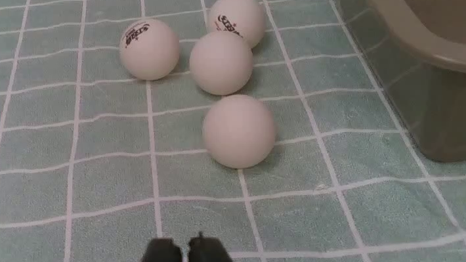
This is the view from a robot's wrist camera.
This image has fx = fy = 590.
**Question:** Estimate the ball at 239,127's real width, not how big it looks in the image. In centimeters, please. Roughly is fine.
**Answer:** 4 centimeters

